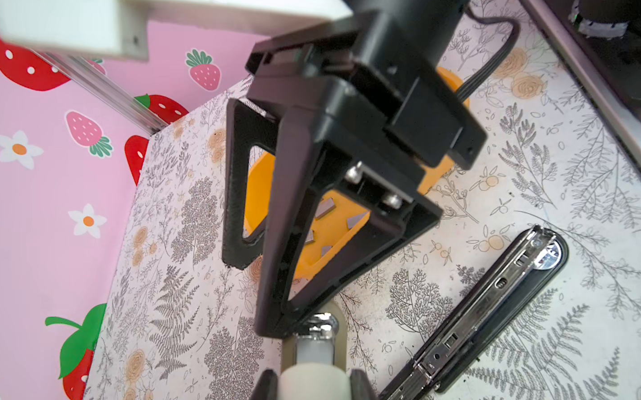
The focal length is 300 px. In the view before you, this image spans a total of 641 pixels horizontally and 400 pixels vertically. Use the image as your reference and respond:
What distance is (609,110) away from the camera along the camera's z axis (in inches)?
10.44

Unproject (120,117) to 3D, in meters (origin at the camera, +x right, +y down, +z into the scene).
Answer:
(-0.460, -0.176, 0.692)

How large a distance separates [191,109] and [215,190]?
347 millimetres

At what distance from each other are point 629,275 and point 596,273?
0.018m

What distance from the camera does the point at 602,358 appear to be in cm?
20.6

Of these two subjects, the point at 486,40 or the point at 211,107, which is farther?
the point at 211,107

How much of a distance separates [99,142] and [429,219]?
0.731 meters

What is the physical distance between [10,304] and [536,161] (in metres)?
0.699

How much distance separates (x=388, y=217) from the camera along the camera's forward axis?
0.110 metres

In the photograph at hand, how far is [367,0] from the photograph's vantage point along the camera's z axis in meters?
0.105

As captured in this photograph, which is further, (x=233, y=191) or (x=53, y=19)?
(x=233, y=191)

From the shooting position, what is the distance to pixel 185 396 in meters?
0.355

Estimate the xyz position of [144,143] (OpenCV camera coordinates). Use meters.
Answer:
(-0.428, -0.127, 0.729)

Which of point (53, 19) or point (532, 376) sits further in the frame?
point (532, 376)

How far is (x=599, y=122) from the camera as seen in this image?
0.883ft

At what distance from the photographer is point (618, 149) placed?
0.254m

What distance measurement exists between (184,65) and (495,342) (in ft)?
2.300

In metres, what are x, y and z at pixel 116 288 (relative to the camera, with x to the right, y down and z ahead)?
(-0.361, 0.146, 0.519)

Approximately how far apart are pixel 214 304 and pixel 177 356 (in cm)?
7.9

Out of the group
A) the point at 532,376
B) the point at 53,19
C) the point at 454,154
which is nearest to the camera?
the point at 53,19

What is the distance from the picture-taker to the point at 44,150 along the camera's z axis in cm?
53.5

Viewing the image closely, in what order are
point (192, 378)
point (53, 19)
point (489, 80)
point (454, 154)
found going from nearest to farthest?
1. point (53, 19)
2. point (454, 154)
3. point (489, 80)
4. point (192, 378)

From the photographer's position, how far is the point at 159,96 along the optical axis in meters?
0.705
